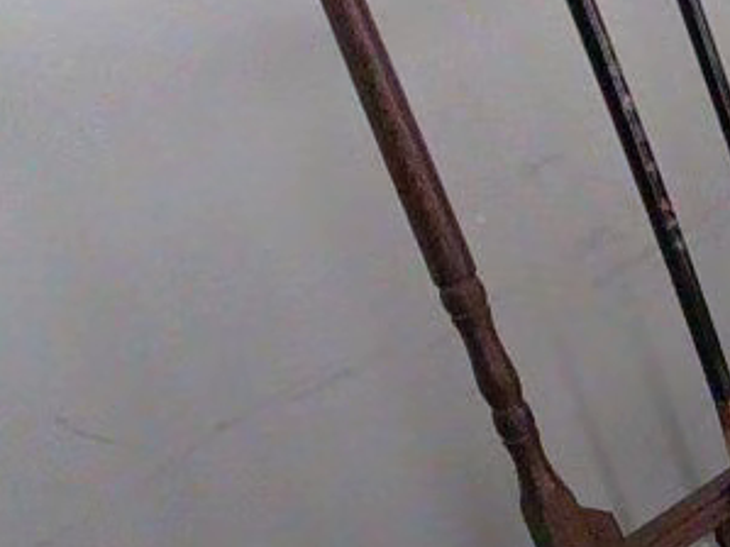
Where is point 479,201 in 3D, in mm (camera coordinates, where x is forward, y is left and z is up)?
(394, -47, 29)

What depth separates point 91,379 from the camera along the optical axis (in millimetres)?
355

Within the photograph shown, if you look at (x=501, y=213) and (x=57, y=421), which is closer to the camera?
(x=57, y=421)

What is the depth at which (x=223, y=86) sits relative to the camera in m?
0.359

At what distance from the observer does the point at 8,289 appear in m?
0.345

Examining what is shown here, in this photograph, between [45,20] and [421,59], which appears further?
[421,59]

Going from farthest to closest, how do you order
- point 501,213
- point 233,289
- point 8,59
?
point 501,213 > point 233,289 > point 8,59

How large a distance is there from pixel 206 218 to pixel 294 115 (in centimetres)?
5.0

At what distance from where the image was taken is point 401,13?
37.7cm

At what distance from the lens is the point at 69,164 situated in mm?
347

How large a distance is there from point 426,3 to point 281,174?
87mm

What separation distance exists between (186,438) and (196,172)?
3.92 inches

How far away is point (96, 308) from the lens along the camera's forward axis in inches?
13.92

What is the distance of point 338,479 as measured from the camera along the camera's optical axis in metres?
0.385

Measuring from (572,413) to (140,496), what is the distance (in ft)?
0.606

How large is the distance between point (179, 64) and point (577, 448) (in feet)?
0.748

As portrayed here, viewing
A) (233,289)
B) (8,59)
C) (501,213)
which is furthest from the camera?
(501,213)

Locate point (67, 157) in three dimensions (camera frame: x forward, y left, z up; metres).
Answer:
(0.346, 0.103, 0.040)

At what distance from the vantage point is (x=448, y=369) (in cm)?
39.5

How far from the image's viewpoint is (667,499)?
17.07 inches

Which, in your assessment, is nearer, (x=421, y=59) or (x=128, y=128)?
(x=128, y=128)

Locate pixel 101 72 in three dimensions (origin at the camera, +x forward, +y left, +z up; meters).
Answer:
(0.346, 0.091, 0.069)

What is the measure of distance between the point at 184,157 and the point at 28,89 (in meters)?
0.056
